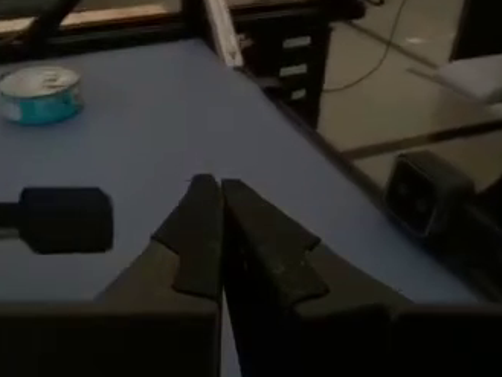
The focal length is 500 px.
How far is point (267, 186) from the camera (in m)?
0.401
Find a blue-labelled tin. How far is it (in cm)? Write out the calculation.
Location: (37, 89)
Opposite edges: (3, 98), (80, 92)
Apparent size = sqrt((80 - 3)^2 + (98 - 92)^2) = 77 px
Real size: about 7.6 cm
Distance from the camera = focal length * real size / apparent size = 500 * 7.6 / 77 = 49.4 cm
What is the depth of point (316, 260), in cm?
6.9
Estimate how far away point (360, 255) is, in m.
0.334
